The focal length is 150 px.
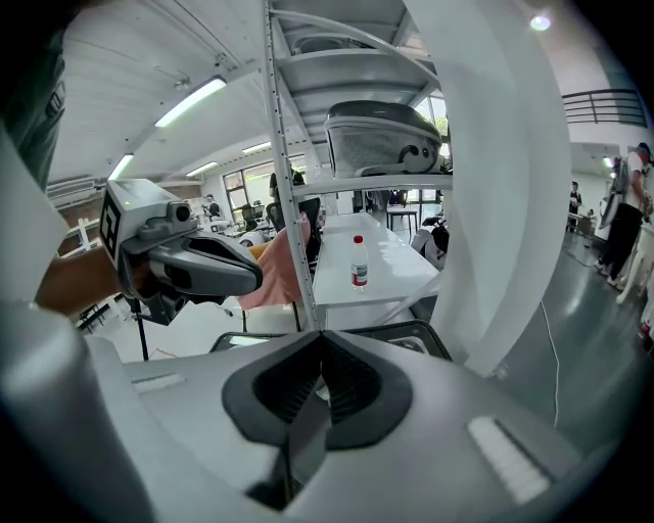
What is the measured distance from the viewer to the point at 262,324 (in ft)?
4.696

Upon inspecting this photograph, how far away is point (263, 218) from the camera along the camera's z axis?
5222 millimetres

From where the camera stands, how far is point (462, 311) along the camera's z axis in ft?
1.055

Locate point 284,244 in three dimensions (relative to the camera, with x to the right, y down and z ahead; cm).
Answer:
(-25.0, -7.9, 92.5)

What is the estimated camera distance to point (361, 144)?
0.372 m

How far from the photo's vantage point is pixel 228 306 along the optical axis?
5.580 ft

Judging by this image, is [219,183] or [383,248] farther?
[219,183]

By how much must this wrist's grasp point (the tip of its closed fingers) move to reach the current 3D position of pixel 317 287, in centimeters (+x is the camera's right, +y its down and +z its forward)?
(-3.0, 8.1, 57.4)

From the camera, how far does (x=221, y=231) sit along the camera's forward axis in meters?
3.035

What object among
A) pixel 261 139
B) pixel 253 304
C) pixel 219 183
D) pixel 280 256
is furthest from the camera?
pixel 219 183

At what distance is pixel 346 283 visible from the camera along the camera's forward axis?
2.226ft

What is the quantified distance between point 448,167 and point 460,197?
0.255 m

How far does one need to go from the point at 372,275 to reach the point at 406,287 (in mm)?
169

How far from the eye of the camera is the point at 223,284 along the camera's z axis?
0.377 feet

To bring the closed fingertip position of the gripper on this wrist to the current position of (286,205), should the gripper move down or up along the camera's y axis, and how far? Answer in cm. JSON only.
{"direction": "up", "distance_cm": 19.1}

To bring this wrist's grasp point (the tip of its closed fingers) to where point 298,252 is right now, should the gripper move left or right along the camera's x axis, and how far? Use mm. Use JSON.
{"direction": "left", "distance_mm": 72}

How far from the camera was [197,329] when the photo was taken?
54.32 inches

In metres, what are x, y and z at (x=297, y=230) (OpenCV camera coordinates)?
(-0.078, -0.077, 0.430)

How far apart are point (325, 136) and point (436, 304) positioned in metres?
1.295

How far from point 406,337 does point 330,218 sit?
6.223 feet

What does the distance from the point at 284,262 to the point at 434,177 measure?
88.9 centimetres

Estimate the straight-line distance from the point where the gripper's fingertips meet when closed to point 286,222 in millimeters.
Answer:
357

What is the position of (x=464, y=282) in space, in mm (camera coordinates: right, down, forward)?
(358, 64, 317)

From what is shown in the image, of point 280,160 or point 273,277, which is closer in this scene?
point 280,160

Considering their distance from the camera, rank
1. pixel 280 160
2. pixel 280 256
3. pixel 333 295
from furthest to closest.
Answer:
pixel 280 256
pixel 333 295
pixel 280 160

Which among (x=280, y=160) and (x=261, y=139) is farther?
(x=261, y=139)

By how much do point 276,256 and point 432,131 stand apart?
37.85 inches
